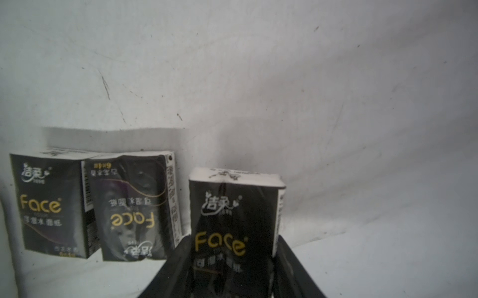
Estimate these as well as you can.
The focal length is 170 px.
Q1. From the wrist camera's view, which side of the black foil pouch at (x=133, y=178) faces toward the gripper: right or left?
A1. Right

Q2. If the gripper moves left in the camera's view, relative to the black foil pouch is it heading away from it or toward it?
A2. Toward it

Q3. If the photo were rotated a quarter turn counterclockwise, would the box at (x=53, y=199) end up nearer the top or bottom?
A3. Bottom

